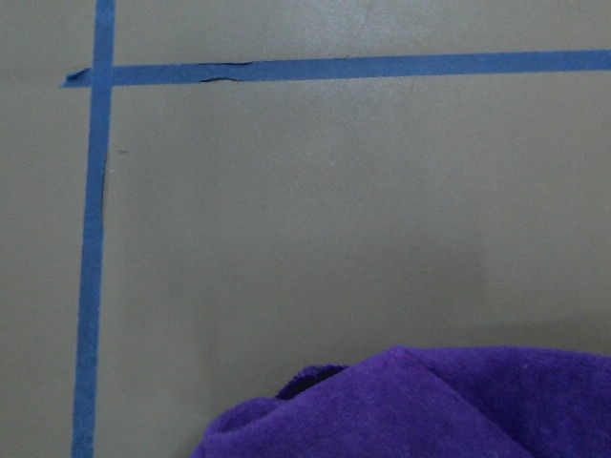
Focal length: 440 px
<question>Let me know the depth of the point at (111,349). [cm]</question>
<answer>Approx. 19.6 cm.</answer>
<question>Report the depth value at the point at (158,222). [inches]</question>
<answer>Approx. 8.0 in.</answer>
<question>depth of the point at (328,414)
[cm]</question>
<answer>Approx. 16.2 cm.</answer>
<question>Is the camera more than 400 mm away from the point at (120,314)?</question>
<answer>No.</answer>
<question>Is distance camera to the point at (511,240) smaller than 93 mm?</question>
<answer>No.</answer>
